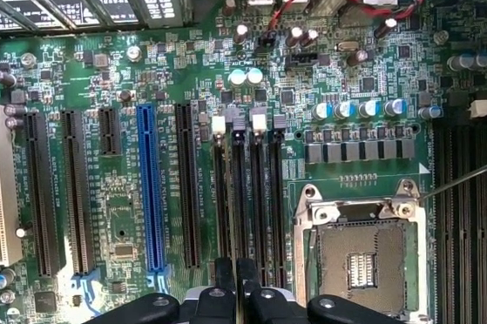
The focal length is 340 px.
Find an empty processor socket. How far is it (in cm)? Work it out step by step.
Pixel: (361, 261)
Opposite edges: (318, 268), (403, 268)
Size in the image = 403 - 318 = 85 px
Actual size ~ 5.0 cm
Depth = focal length * actual size / size in the image = 340 * 5.0 / 85 = 20.0 cm
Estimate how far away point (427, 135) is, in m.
0.193
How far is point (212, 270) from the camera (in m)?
0.197
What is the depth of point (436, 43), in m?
0.190
